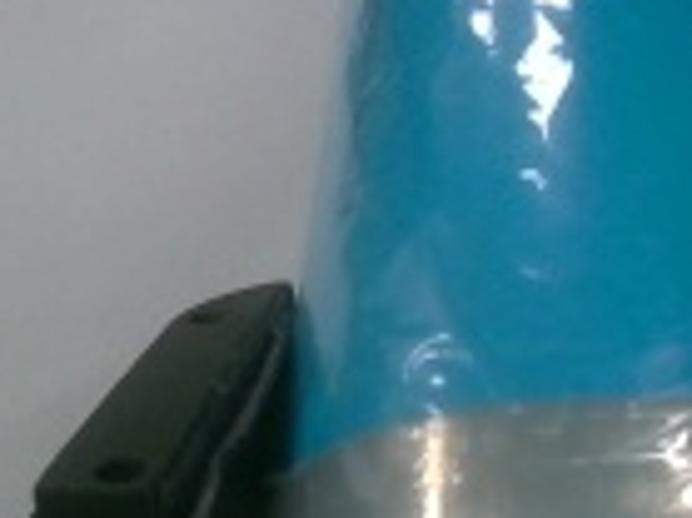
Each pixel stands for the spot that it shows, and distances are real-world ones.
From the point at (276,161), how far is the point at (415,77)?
In the real scene, the point at (276,161) and the point at (415,77) are separated by 7.5 centimeters, point to point.
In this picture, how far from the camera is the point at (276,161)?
Seen from the camera, the point at (276,161) lies at a depth of 15.6 centimeters.
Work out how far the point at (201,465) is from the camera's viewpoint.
In camera coordinates, the point at (201,465) has a depth of 7.0 centimeters.
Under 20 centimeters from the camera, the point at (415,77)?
yes
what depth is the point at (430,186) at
The point at (430,186) is at a depth of 7.6 centimeters.
